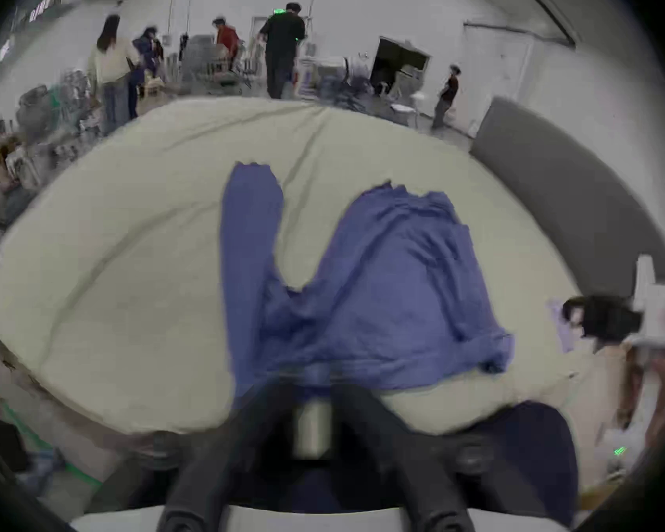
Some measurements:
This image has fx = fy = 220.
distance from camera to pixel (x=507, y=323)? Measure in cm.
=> 35.5 centimeters
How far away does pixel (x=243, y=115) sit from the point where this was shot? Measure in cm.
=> 68.2 centimeters
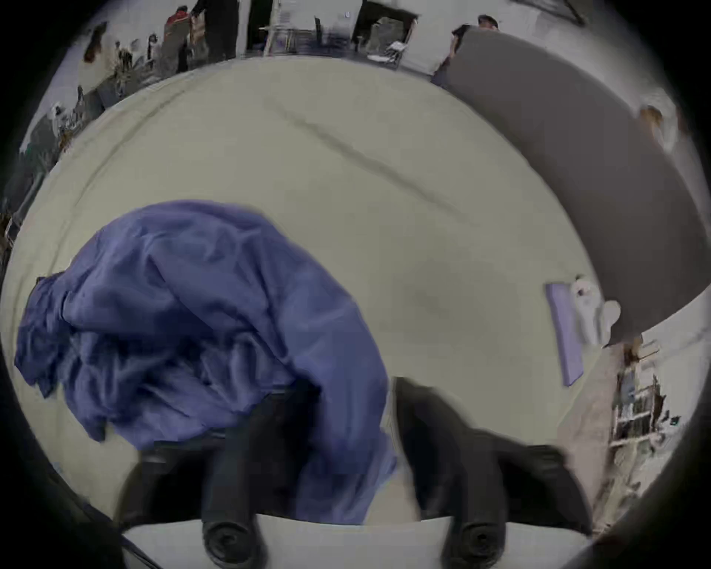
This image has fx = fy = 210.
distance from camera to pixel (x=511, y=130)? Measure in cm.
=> 53.8 centimeters
